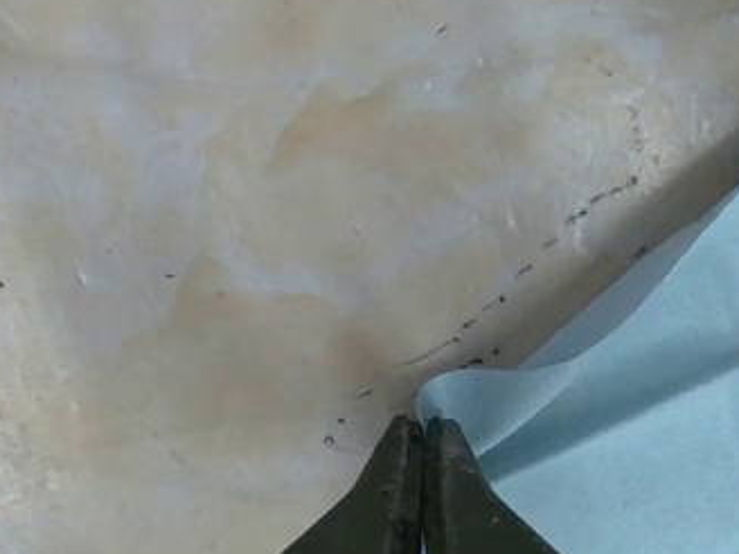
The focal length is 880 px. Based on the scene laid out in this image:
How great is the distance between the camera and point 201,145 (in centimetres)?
13.7

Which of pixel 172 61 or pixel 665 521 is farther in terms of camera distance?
pixel 665 521

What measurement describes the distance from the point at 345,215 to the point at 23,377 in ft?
0.19

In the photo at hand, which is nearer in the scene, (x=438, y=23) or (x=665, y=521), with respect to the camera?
(x=438, y=23)

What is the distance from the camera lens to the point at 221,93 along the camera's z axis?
136 millimetres

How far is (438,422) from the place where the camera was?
14.3 cm

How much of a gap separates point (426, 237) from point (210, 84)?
0.04 m

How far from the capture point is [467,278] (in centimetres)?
14.5

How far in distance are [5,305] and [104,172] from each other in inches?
1.04

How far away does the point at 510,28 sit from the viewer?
13.6cm

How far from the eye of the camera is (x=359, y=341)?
0.480 ft

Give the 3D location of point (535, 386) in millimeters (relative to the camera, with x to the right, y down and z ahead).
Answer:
(28, 19, 149)

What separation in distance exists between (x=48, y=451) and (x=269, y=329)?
4.2cm

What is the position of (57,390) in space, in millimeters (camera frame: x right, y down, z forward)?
(-50, 19, 144)

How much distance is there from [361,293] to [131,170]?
0.132ft

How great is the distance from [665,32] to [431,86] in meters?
0.04

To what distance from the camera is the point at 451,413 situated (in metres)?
0.15

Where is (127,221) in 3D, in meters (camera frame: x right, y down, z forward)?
(-0.037, -0.008, 0.139)

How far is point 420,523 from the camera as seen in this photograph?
0.330ft

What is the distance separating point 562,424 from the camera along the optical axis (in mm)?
152
